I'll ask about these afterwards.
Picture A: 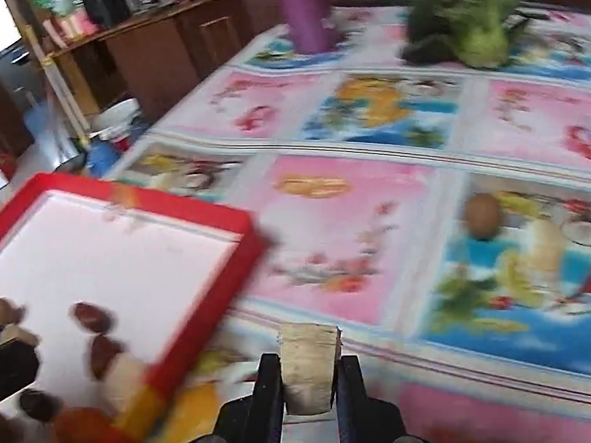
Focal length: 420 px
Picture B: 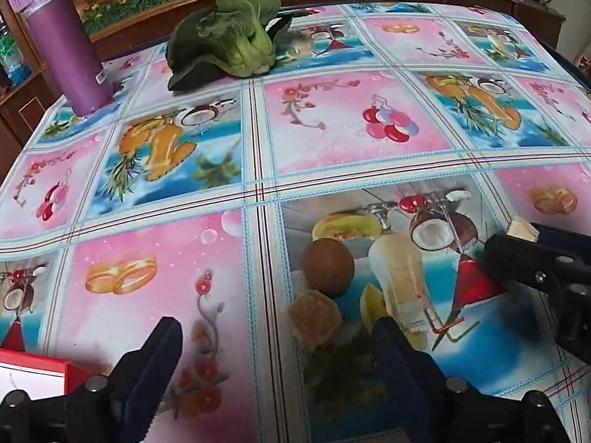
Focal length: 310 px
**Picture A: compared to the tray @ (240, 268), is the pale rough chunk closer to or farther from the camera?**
Closer.

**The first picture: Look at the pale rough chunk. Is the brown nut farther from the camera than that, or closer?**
Farther.

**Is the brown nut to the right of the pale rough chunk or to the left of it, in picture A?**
Right.

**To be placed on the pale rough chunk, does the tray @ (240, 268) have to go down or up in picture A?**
Down.

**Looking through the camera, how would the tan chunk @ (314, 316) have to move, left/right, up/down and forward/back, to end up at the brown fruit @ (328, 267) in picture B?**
Right: 0.7 cm, up: 2.0 cm, forward: 0.7 cm.

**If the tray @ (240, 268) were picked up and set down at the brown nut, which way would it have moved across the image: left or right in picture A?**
Right.

